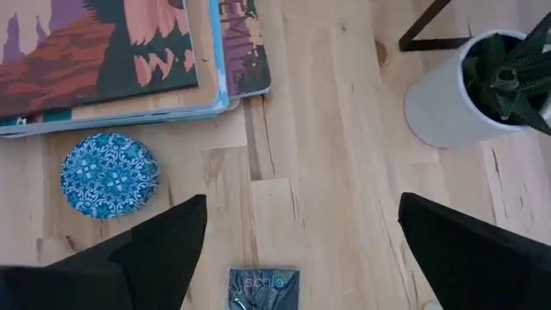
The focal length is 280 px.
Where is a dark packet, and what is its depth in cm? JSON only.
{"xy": [263, 288], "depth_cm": 22.6}
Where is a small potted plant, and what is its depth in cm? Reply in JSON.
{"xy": [479, 98], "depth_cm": 18.7}
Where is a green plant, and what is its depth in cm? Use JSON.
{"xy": [508, 65], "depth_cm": 18.2}
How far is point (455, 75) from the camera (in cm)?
19.2
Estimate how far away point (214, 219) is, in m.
0.238
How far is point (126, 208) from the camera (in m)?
0.197
